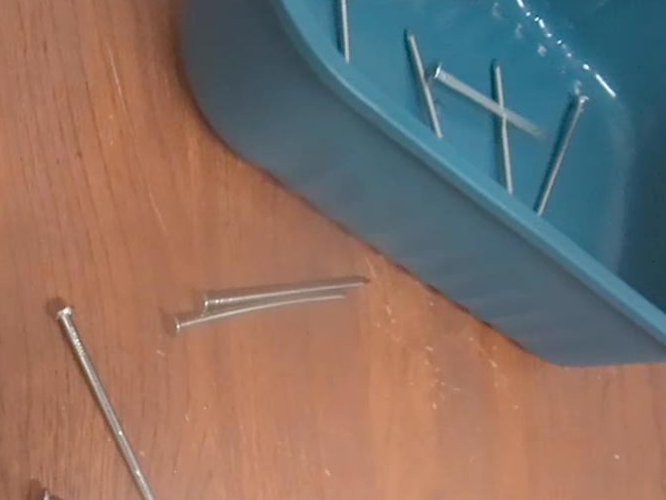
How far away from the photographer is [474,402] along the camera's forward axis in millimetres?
284

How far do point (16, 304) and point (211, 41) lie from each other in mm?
91

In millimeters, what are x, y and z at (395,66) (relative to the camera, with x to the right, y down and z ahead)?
(20, -65, 293)

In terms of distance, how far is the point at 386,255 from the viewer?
26.7 centimetres

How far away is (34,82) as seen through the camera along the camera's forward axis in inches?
7.76

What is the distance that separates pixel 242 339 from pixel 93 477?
6.7 centimetres

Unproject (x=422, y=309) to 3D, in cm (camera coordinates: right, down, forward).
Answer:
(3.2, 2.3, 27.7)

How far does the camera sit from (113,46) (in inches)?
8.55

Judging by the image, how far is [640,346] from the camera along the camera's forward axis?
0.878 ft

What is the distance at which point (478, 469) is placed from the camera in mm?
277

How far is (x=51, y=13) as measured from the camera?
0.206 meters

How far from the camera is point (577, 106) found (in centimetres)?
36.0

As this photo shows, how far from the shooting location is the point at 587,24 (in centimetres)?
35.8

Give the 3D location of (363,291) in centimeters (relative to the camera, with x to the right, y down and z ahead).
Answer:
(0.9, 1.6, 26.0)

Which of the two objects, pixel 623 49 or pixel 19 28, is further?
pixel 623 49

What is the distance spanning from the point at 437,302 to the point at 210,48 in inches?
5.17

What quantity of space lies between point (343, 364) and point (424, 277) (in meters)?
0.046

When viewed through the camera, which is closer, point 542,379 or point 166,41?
point 166,41

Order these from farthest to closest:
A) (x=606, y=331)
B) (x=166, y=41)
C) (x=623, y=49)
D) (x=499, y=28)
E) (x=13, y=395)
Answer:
(x=623, y=49) > (x=499, y=28) > (x=606, y=331) > (x=166, y=41) > (x=13, y=395)

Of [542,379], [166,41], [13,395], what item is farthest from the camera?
[542,379]

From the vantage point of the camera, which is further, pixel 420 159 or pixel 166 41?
pixel 166 41

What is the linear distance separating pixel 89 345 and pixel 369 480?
113 millimetres

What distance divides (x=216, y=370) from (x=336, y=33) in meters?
0.133
